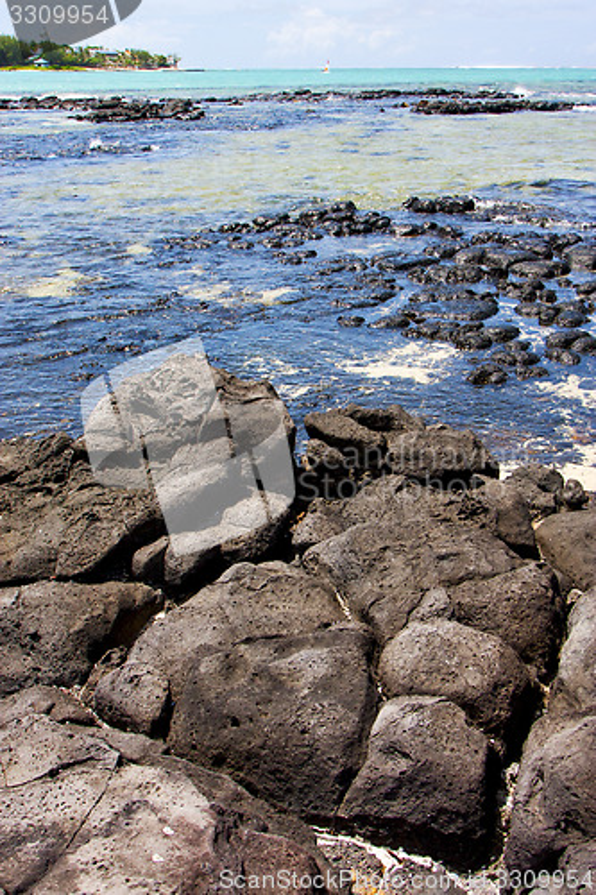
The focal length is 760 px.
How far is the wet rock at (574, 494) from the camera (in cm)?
748.4
